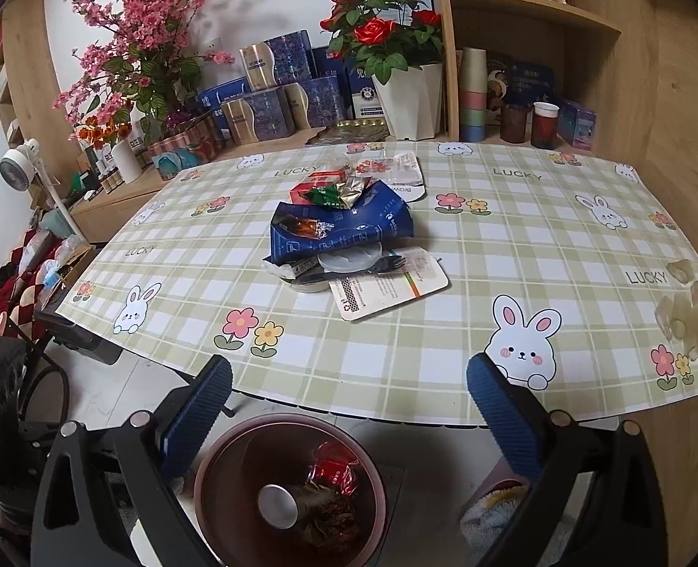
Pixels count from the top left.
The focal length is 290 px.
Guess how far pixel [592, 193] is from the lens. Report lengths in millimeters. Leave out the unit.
366
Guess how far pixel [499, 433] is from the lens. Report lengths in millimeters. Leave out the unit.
80
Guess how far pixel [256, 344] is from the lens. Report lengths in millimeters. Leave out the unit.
275
